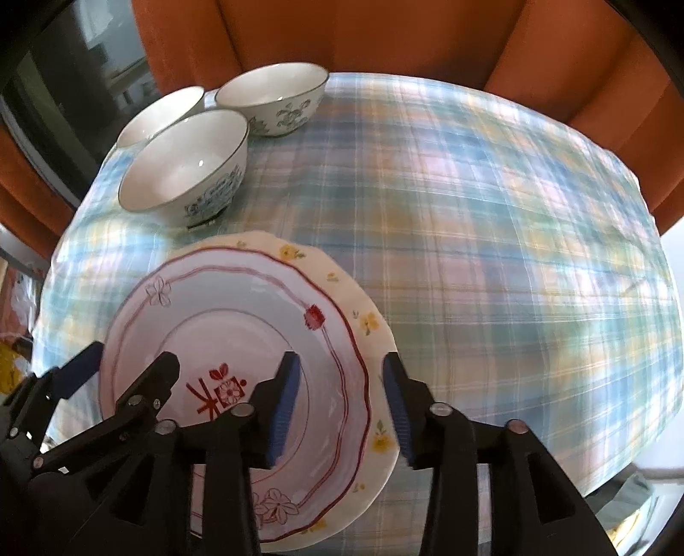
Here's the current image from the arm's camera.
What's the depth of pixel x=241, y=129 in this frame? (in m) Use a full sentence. The range from the camera to pixel x=241, y=129 is 0.171 meters.
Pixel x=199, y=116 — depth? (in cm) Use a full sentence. The distance between the lens and pixel x=199, y=116 is 18.5 centimeters.
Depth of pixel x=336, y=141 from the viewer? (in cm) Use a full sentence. Looking through the camera, pixel x=336, y=141 is about 25.8 centimeters away.
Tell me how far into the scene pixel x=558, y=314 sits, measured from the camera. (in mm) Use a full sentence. In this image, the depth of pixel x=558, y=314 is roughly 184 millimeters.
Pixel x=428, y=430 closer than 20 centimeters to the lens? Yes
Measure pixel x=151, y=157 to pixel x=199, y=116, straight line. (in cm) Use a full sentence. The estimated distance from pixel x=199, y=116 to pixel x=151, y=157 is 6.0 centimeters.
